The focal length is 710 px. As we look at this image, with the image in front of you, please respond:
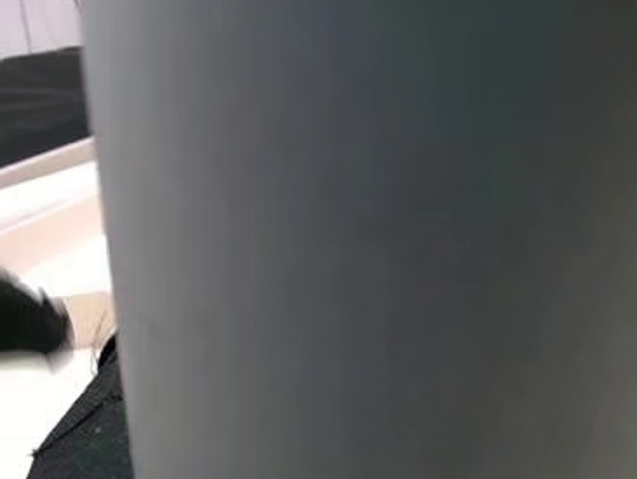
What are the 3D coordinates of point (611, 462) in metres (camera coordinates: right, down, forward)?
(0.020, 0.015, 0.051)

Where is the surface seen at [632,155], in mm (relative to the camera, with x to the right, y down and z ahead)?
(17, -5, 40)

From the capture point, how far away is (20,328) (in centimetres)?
20.6

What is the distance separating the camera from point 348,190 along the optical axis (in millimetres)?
42

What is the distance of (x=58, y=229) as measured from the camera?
39.9cm

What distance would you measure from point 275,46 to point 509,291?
0.020 metres

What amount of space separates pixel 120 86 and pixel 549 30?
0.027 m

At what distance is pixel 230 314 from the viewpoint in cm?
4.8

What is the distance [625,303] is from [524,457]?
1.3 centimetres

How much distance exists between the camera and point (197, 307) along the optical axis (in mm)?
49

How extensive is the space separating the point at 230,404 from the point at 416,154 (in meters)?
0.023

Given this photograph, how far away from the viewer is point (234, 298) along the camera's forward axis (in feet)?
0.156

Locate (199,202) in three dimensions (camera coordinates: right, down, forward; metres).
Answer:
(-0.008, -0.002, 0.046)

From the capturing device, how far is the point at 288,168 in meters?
0.043

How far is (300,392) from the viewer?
0.049 metres

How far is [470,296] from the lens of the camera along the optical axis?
4.4 cm

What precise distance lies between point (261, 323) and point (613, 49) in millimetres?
26
